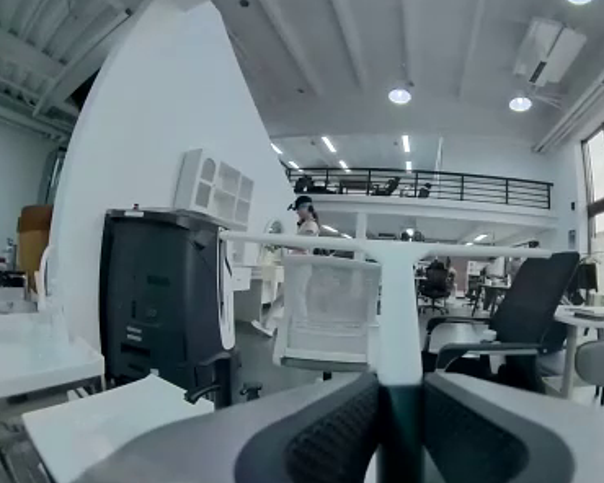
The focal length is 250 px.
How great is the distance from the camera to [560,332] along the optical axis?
807mm

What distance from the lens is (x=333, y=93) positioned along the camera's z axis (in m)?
5.77

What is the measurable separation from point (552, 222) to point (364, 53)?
571.5 cm

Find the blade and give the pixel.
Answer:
(492, 252)

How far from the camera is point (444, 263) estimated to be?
14.142ft

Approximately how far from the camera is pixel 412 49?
3832 millimetres

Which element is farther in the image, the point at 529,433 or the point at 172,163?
the point at 172,163

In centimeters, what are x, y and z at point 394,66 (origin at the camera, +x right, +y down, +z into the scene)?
(170.8, -385.1, 443.6)

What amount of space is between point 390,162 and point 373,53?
282.3 cm

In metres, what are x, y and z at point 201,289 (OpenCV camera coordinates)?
(-0.541, 0.248, 1.349)

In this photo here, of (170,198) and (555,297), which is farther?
(170,198)

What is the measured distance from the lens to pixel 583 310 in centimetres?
43.3

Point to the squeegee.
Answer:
[399, 315]

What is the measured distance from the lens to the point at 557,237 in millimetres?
3519

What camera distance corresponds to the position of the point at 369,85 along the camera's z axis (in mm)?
5198

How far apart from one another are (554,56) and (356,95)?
14.287 feet

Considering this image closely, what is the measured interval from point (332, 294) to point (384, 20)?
199.40 inches

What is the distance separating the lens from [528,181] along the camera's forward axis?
12.877 ft

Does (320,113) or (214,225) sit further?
(320,113)
